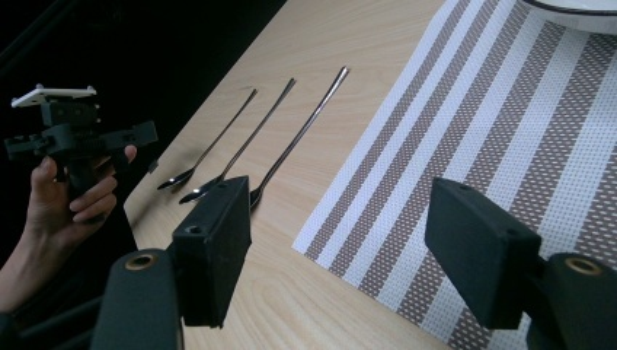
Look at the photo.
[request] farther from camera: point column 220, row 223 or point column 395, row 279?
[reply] point column 395, row 279
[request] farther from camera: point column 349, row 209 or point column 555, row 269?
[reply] point column 349, row 209
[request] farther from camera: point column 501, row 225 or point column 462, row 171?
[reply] point column 462, row 171
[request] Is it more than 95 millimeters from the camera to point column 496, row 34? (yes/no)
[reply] Yes.
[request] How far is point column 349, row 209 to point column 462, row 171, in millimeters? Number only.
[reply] 62
